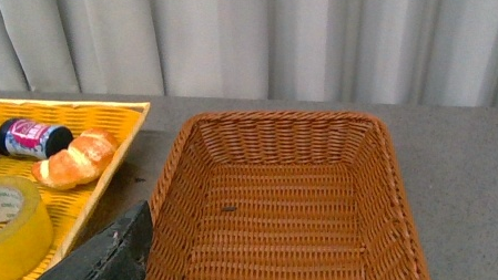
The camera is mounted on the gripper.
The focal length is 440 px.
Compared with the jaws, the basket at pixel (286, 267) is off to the left.
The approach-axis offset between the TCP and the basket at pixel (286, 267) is twenty-one centimetres.
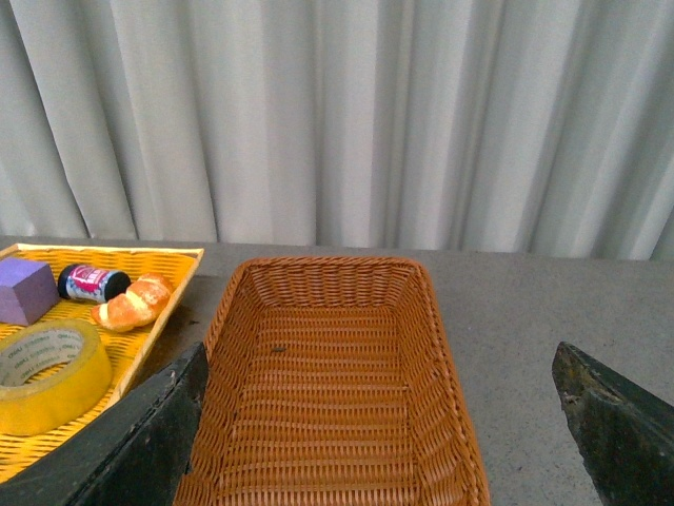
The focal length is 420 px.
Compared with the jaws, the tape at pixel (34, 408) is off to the left.
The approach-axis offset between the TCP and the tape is eighteen centimetres.
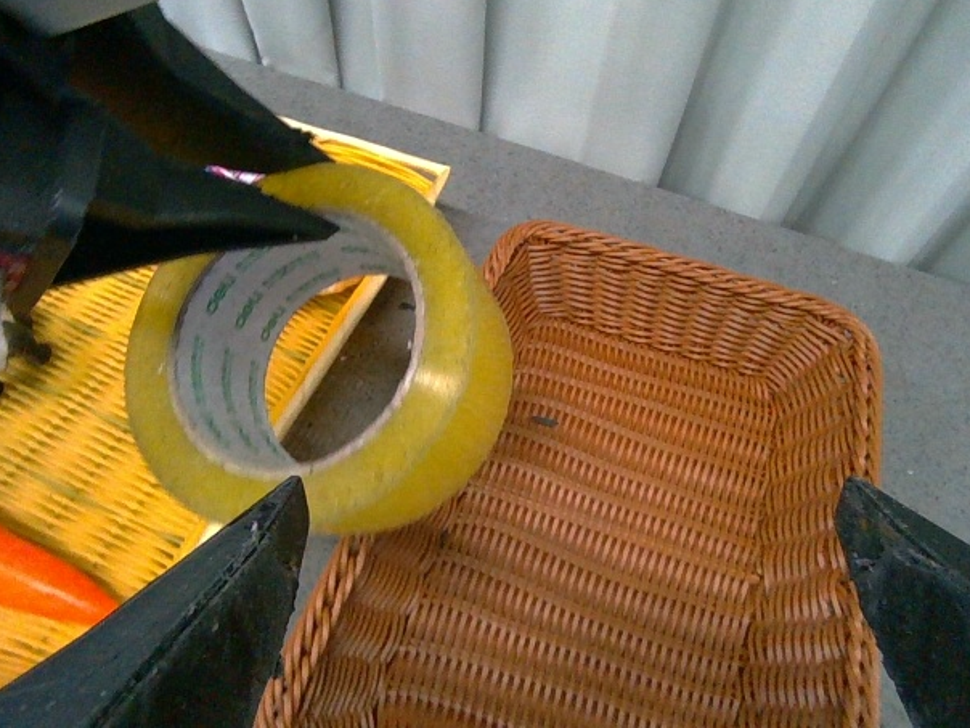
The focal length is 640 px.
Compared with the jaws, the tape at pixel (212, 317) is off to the left.
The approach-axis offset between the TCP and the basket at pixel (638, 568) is seventeen centimetres.
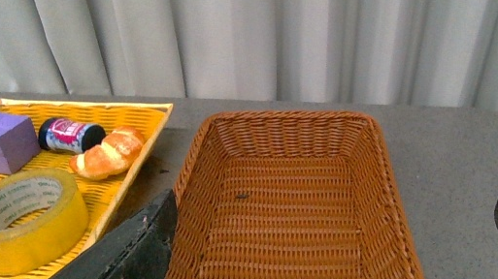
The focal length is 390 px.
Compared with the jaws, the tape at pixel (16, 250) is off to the left.
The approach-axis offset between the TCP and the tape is eighteen centimetres.
